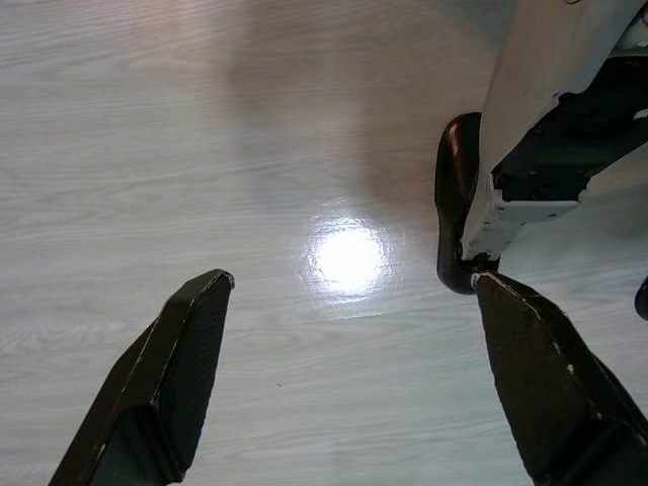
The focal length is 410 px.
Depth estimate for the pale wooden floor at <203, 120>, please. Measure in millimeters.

452 millimeters

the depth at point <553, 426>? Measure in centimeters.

7.4 centimeters

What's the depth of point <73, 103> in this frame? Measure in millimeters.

442 millimeters

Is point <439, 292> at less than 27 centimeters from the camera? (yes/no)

no

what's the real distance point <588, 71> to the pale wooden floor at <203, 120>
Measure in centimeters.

37.6 centimeters

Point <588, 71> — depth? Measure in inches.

7.0 inches

